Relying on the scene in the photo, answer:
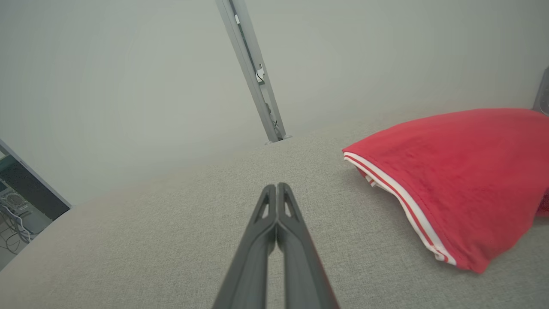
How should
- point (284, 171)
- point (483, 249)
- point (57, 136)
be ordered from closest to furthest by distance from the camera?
1. point (483, 249)
2. point (284, 171)
3. point (57, 136)

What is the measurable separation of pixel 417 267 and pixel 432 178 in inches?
3.51

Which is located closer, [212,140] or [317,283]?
[317,283]

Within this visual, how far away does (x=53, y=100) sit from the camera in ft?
2.28

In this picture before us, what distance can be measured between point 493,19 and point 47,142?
5.139 feet

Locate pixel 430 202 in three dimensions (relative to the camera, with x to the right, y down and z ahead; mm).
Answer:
(150, 30, 199)

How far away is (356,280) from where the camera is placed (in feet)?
0.66

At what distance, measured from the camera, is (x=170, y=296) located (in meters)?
0.25

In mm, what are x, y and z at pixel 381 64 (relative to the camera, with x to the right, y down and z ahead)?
(342, -340, 659)

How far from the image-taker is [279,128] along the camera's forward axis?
0.79 metres

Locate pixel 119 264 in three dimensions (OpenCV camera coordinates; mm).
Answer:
(-238, 144, 319)

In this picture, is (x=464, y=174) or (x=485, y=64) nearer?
(x=464, y=174)

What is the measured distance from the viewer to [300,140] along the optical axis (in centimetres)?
45.7

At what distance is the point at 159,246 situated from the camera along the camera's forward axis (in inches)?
12.58

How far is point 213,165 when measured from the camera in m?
0.49

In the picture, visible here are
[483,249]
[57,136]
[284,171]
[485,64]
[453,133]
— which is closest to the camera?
[483,249]

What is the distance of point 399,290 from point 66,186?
123.2 cm

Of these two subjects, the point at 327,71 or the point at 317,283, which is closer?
the point at 317,283

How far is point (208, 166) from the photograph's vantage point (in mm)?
499

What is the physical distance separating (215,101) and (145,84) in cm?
23.3

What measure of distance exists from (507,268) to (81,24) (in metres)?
1.01

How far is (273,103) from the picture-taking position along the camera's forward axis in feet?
2.41

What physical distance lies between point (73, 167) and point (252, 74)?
82.4cm
